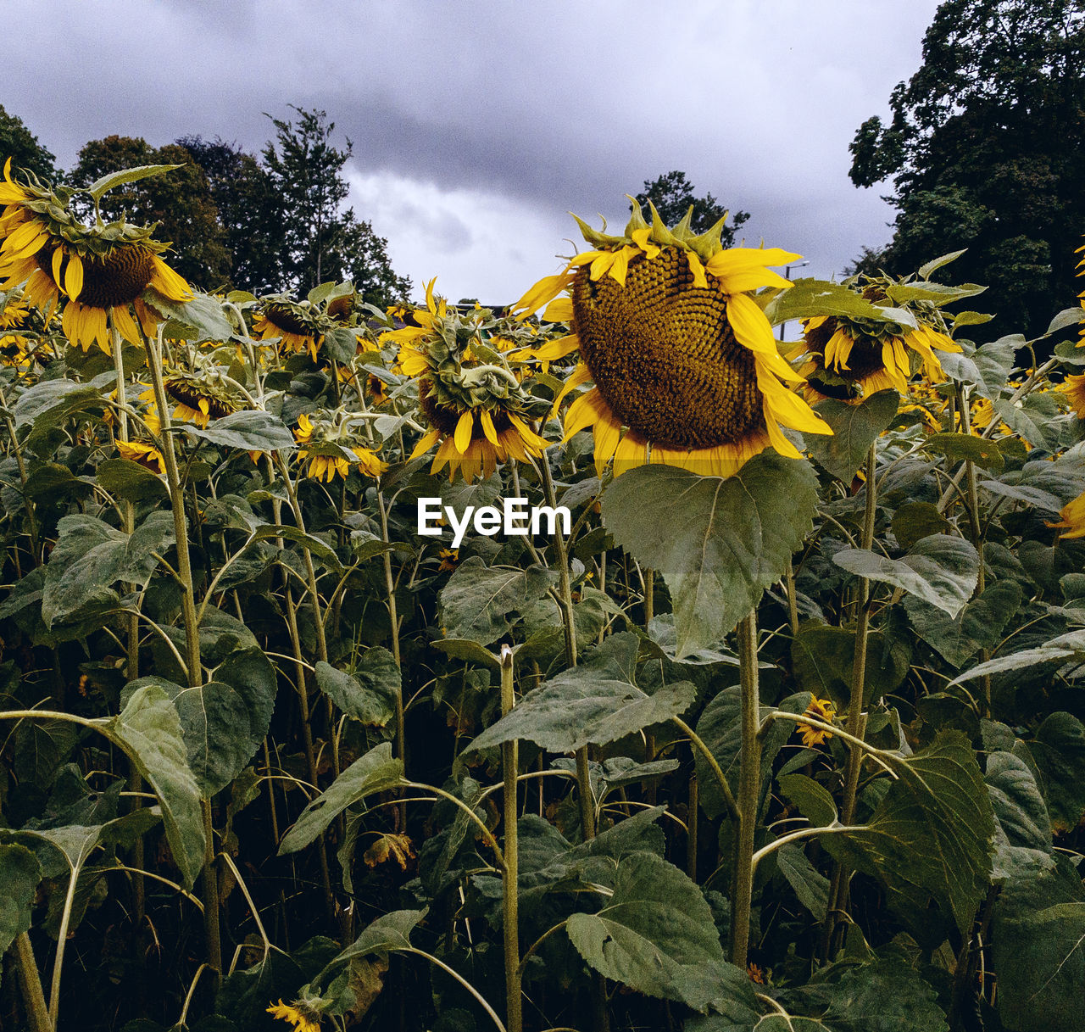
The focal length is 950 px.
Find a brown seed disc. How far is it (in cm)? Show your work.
Location: (667, 354)
Opposite edges: (587, 267), (737, 441)
Size in pixels = √((737 - 587)² + (441 - 267)²) = 230 px
Actual size ≈ 18.8 cm
Distance from the camera = focal length · actual size / size in pixels = 950 · 18.8 / 230 = 77.7 cm
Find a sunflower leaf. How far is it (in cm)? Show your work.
Location: (713, 536)
Opposite edges: (637, 558), (815, 505)
Size in pixels = √((815 - 637)² + (558 - 505)²) = 186 px
Actual size ≈ 13.6 cm
Distance from the camera = focal length · actual size / size in pixels = 950 · 13.6 / 186 = 69.5 cm
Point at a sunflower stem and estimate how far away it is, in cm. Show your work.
Location: (191, 640)
Opposite edges: (161, 328), (217, 970)
Size in pixels = √((217 - 161)² + (970 - 328)²) = 644 px
Actual size ≈ 77.6 cm
Distance from the camera = focal length · actual size / size in pixels = 950 · 77.6 / 644 = 114.5 cm
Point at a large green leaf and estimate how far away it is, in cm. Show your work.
Location: (589, 705)
Opposite edges: (470, 745), (689, 683)
Size in pixels = √((689 - 470)² + (745 - 683)²) = 228 px
Actual size ≈ 18.7 cm
Distance from the camera = focal length · actual size / size in pixels = 950 · 18.7 / 228 = 77.9 cm
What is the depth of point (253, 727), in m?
1.091
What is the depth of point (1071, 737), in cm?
100.2
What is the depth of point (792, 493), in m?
0.704
